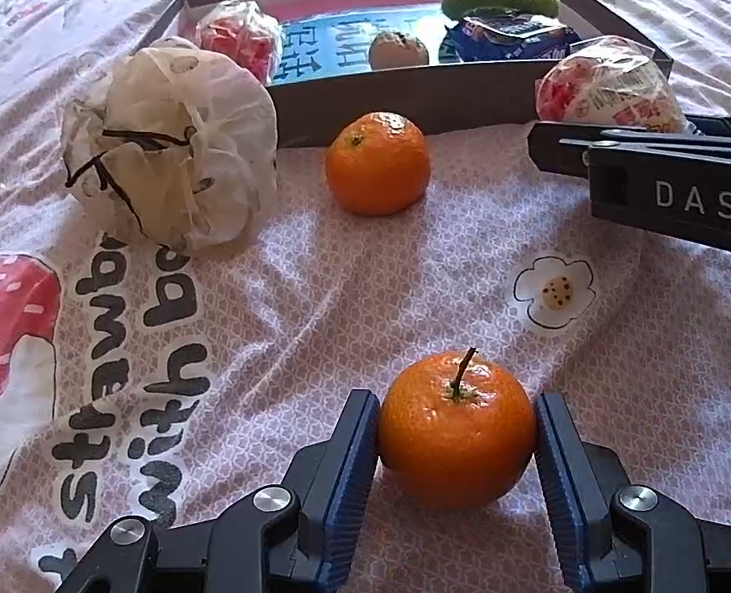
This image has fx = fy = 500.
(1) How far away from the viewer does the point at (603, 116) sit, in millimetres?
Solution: 146 mm
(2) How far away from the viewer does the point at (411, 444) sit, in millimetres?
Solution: 106 mm
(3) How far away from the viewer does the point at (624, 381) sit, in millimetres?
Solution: 140 mm
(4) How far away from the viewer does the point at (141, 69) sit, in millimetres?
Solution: 156 mm
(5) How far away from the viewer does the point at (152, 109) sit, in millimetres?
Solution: 159 mm
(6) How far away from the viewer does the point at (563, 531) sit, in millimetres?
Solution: 78 mm
